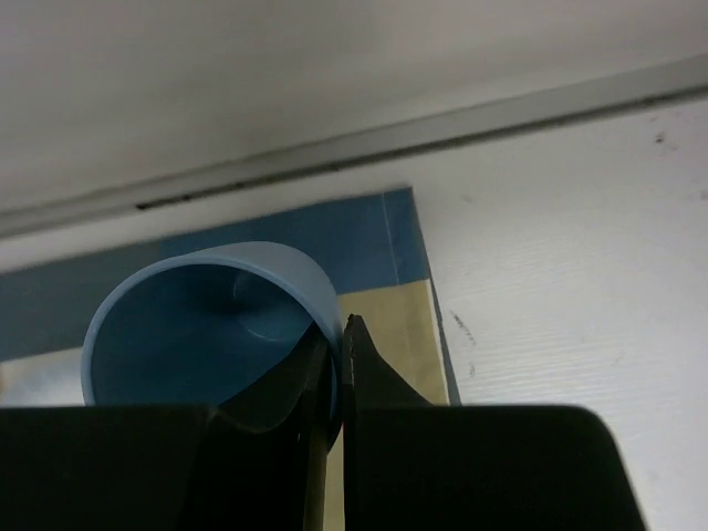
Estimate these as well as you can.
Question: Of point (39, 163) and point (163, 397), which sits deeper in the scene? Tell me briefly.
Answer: Comparing point (39, 163) with point (163, 397), the object at greater depth is point (39, 163).

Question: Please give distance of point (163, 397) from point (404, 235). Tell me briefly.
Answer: Measured point to point, point (163, 397) and point (404, 235) are 186 millimeters apart.

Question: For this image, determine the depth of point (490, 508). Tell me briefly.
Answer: The z-distance from the camera to point (490, 508) is 29 millimeters.

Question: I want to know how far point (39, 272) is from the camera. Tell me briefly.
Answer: The z-distance from the camera to point (39, 272) is 315 millimeters.

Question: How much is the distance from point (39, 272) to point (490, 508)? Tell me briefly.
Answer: Measured in 3D, the distance from point (39, 272) to point (490, 508) is 373 millimeters.

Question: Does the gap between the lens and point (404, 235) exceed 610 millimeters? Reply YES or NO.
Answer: NO.

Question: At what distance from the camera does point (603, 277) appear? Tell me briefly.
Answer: Point (603, 277) has a depth from the camera of 282 millimeters.

